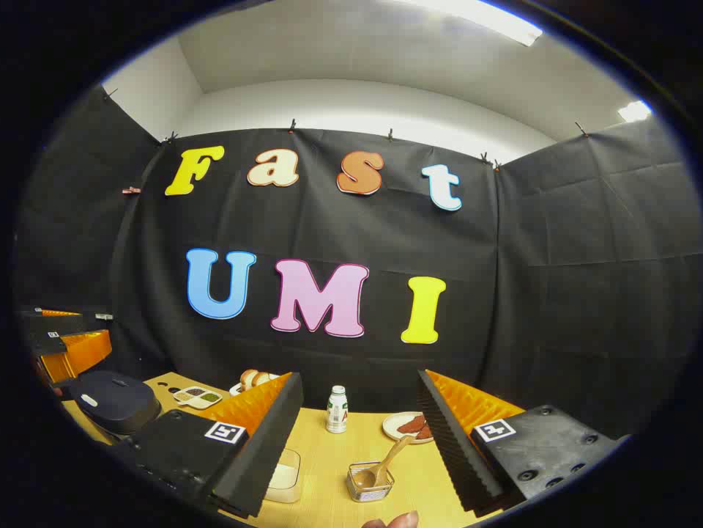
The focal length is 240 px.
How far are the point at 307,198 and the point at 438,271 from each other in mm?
664

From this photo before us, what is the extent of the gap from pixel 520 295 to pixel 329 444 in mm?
1007

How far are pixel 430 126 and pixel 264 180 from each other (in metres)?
1.199

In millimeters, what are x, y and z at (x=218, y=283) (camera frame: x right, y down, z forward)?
(-549, 87, 852)

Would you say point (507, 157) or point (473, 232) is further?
point (507, 157)

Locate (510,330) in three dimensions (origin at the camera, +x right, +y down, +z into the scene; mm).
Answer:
(703, 331, 828)

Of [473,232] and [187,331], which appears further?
[473,232]

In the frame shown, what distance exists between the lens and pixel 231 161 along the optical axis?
927 mm

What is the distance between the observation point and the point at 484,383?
813 mm

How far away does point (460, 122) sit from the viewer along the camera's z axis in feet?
4.440

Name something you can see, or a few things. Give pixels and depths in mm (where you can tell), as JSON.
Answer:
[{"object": "dark rice cooker", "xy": [113, 400]}, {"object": "small bottle", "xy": [337, 408], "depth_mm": 556}, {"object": "divided dish", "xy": [197, 397], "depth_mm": 570}, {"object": "wooden spoon", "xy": [390, 455]}, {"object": "small chopstick holder", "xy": [370, 482]}]

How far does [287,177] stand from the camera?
976mm

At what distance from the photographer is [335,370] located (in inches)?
32.84

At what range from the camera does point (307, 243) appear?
0.926 m

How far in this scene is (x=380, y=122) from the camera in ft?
4.072

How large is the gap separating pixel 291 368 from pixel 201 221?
80.4 cm

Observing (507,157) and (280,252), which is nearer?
(280,252)

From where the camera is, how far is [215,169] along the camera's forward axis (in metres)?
0.908
